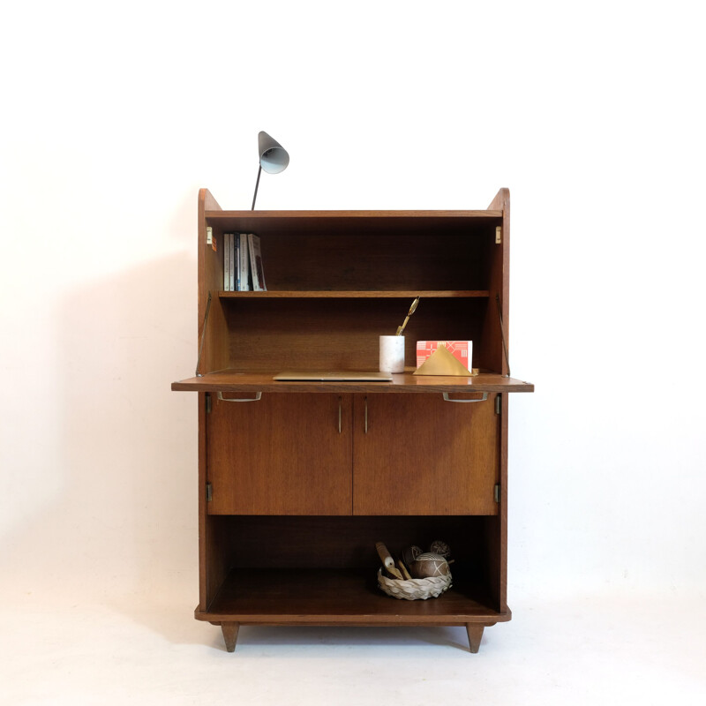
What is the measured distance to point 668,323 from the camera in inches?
111

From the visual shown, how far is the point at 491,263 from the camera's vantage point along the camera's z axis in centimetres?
248

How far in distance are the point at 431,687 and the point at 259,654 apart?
2.01 feet

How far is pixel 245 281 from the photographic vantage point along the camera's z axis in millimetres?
2545

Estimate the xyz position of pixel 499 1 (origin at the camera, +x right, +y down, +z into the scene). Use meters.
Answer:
(0.62, -1.48, 2.80)

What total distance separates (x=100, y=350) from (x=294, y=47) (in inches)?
60.4

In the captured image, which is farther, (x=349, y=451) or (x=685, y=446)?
(x=685, y=446)

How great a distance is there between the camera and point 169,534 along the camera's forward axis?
2.87 meters

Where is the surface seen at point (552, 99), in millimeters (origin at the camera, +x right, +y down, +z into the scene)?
(849, -1077, 2820)

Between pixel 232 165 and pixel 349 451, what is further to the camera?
pixel 232 165

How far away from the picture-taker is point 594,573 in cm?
285

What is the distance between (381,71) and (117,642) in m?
2.46

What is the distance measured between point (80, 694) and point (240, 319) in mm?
1410

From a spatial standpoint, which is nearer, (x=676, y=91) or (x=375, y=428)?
(x=375, y=428)

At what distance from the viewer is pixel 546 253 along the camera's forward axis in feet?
9.25

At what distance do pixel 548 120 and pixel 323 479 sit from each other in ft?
5.84

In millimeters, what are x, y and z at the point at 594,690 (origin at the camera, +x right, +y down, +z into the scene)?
(744, 1041, 2049)

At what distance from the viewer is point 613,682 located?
6.88 feet

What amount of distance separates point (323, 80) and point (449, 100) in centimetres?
54

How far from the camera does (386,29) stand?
2.80 m

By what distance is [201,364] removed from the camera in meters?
2.30
